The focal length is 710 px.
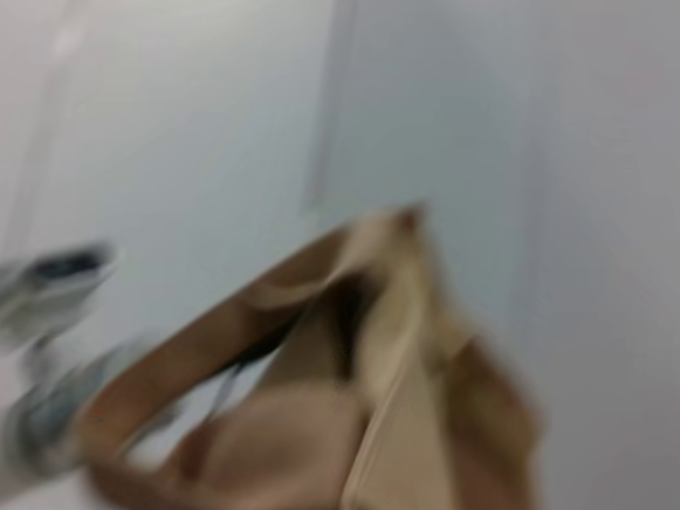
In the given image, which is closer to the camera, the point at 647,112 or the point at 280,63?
the point at 647,112

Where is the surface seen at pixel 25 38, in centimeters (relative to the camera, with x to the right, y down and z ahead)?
(-37.0, -25.5, 83.6)

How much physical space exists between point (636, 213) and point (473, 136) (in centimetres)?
19.0

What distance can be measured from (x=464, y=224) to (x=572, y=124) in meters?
0.144

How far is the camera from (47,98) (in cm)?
83.9

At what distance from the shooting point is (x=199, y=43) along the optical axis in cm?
85.8

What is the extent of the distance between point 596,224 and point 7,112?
2.154 feet

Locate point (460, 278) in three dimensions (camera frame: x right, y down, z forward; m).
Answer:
(0.122, 0.024, 0.721)

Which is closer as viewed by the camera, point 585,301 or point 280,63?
point 585,301

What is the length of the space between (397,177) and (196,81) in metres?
0.270

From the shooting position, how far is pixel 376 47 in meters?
0.847

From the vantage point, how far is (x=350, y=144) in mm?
836

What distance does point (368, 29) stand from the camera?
858 millimetres

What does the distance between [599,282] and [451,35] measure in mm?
324

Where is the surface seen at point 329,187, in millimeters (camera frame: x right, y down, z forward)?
(-12, -79, 831)

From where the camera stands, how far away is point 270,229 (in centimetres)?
82.6

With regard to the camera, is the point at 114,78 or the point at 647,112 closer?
the point at 647,112

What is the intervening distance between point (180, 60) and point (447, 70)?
1.048ft

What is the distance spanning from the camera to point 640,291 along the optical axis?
0.612 meters

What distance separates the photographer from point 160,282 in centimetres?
80.4

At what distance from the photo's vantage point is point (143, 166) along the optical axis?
82.6 centimetres
